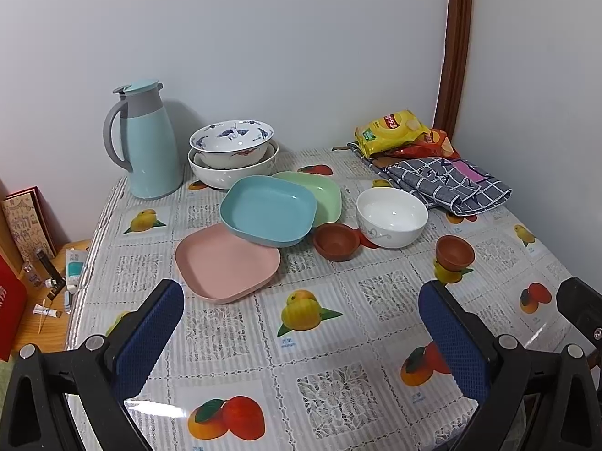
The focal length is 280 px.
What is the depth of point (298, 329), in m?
0.326
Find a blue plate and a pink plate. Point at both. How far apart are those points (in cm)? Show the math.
Blue plate: pixel (266, 211), depth ≈ 45.4 cm
Pink plate: pixel (218, 264), depth ≈ 40.3 cm
Gap in the image plane ≈ 10.4 cm
Depth gap = 45.4 - 40.3 = 5.1 cm
Distance = √(gap in the image plane² + depth gap²) = √(10.4² + 5.1²) = 11.6 cm
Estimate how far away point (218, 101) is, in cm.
62.2
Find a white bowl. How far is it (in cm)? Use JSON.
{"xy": [391, 217], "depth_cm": 49.0}
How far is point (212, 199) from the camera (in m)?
0.545
